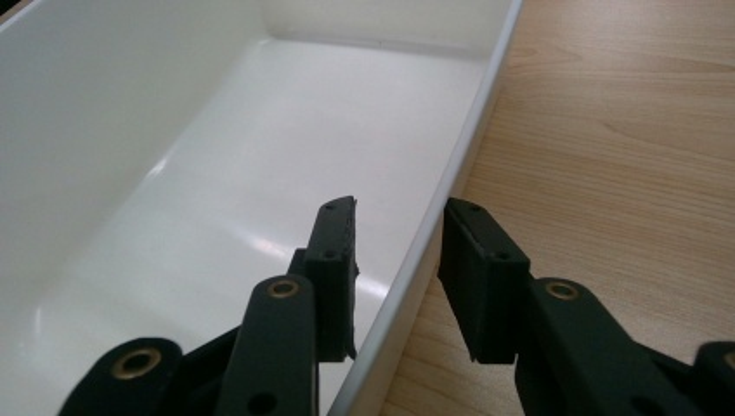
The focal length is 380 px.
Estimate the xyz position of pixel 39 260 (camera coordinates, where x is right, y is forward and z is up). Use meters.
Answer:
(-0.164, 0.187, -0.027)

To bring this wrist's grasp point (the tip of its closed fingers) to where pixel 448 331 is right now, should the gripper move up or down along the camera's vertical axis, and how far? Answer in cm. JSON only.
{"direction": "down", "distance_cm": 4.4}

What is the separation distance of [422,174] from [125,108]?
0.544 feet

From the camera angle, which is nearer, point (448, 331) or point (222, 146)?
point (448, 331)

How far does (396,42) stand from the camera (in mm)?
246

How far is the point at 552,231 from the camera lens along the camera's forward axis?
0.544 feet

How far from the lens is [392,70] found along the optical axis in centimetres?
23.9

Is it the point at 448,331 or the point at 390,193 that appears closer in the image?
the point at 448,331

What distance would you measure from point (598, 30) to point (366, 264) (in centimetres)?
20.1

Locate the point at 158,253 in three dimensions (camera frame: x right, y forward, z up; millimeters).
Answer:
(-108, 194, -24)

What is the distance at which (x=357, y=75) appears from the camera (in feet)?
0.80

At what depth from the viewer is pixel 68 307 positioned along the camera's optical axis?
18.5 centimetres

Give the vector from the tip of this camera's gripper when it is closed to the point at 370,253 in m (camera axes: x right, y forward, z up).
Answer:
(-0.007, 0.062, -0.015)

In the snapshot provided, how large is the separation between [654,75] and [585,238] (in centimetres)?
11.1

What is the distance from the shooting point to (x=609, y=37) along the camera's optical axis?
0.728ft

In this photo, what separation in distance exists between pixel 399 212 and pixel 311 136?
76 mm

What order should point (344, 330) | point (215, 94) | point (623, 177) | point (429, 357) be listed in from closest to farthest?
1. point (344, 330)
2. point (429, 357)
3. point (623, 177)
4. point (215, 94)

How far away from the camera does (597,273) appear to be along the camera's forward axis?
6.03 inches

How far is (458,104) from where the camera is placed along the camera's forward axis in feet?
0.70

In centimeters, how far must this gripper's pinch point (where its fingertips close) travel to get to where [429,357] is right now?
6.5

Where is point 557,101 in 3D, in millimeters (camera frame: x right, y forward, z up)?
(103, 203, 58)

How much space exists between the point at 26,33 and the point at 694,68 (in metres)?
0.33

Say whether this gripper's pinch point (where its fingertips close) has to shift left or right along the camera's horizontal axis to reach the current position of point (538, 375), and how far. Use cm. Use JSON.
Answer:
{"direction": "right", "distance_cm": 2.2}

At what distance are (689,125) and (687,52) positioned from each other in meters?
0.06

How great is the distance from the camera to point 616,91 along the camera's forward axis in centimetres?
20.0

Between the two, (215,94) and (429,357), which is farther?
(215,94)

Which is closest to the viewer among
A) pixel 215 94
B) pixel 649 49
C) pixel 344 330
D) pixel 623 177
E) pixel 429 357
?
pixel 344 330
